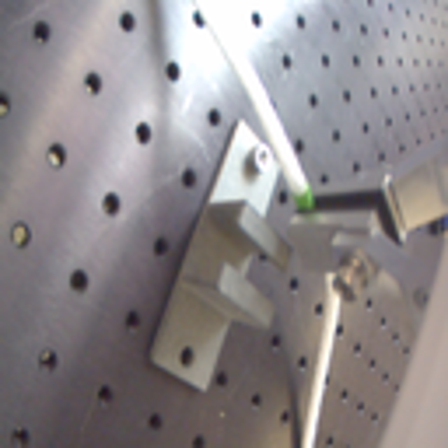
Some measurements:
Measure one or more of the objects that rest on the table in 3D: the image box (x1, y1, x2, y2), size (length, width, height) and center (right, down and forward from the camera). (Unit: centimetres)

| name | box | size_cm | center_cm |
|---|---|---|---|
| silver metal bracket | [150, 122, 290, 388] | [8.5, 3.0, 2.8] | [0.5, 1.0, 14.8] |

